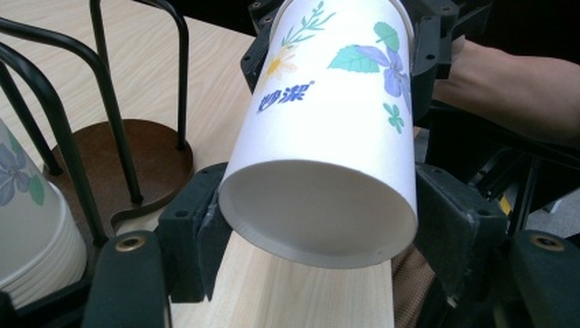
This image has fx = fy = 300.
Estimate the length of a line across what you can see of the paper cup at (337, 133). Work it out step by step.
Actual size ~ 5.0 cm
Endpoints: (240, 133), (412, 133)
Size in pixels = 412 - 240 = 172 px
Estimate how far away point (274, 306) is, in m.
0.194
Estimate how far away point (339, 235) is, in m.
0.089
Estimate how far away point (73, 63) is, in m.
0.340
